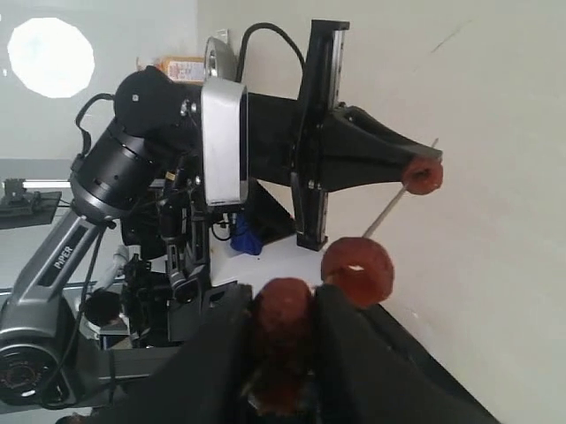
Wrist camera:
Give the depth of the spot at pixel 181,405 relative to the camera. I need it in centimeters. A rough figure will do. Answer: Depth: 6 centimeters.
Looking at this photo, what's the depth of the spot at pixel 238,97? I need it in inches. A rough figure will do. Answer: Roughly 12 inches from the viewpoint.
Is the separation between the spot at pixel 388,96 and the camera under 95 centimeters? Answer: Yes.
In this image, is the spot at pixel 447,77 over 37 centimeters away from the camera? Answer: Yes.
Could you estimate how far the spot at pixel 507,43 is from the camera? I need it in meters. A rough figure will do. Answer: Its depth is about 0.40 meters.
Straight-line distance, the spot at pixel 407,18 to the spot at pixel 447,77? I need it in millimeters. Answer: Close to 110 millimeters.
